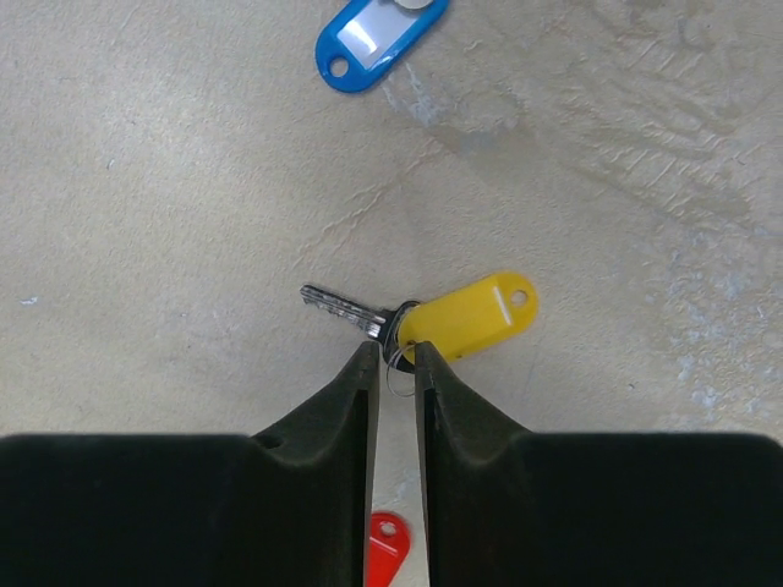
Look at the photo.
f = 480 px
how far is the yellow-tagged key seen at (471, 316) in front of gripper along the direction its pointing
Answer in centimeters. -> around 1.6 cm
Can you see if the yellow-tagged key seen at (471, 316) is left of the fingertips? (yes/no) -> no
